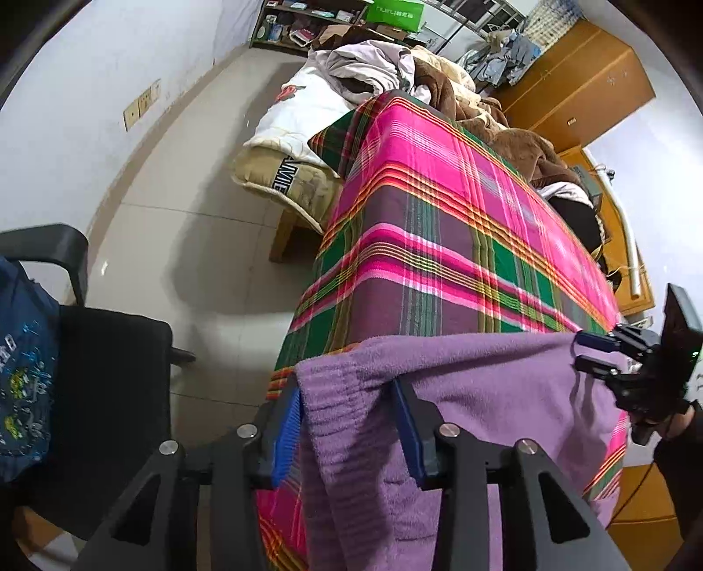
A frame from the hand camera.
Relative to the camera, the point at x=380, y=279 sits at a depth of 0.143 metres.
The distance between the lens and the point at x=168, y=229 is 0.733 metres.
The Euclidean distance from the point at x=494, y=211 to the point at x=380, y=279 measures 0.168 metres.
